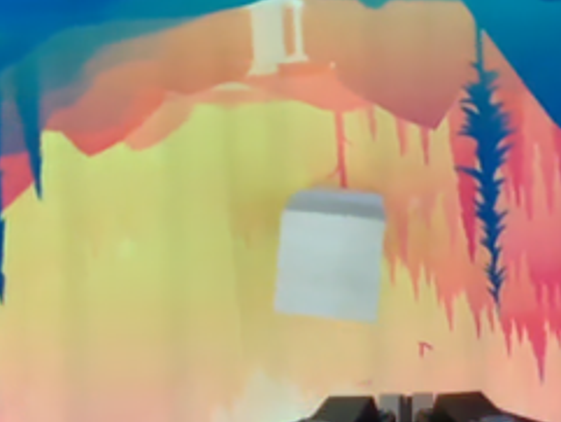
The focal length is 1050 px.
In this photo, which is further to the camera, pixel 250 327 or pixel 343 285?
pixel 250 327

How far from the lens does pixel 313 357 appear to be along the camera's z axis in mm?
433

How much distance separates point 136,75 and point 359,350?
0.142m

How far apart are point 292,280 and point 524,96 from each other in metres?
0.154

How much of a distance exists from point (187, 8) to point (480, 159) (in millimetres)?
131

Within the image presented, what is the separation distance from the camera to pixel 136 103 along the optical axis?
0.423 metres

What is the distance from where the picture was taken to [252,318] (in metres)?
0.433

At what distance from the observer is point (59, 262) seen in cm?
43.6

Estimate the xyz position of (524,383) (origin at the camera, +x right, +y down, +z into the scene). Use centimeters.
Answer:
(10.0, 7.1, 42.8)

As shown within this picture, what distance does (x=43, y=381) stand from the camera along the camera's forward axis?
443 millimetres

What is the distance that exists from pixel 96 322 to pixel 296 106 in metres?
0.118

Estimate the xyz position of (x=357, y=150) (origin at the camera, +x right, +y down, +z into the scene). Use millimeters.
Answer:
(30, -24, 419)

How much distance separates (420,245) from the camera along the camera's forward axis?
0.423 meters

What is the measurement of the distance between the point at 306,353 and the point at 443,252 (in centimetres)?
6.9

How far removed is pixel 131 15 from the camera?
0.418 metres

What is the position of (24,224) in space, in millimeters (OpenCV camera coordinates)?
(-100, 5, 434)

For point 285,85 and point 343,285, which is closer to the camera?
point 343,285

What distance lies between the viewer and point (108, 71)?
42.2 cm

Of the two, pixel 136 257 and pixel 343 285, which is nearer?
pixel 343 285

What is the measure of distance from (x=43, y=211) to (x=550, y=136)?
204 millimetres

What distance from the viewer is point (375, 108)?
1.366 feet
